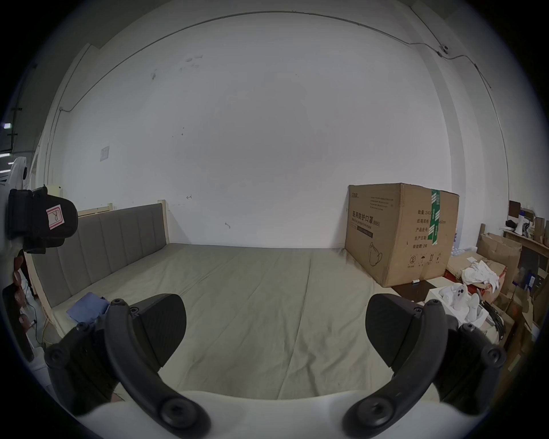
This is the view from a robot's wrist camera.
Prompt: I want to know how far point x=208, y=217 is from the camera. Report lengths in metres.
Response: 1.221 metres.

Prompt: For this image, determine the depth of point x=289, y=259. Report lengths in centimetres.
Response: 100.6 centimetres.

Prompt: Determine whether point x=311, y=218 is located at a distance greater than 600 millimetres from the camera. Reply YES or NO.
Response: YES.

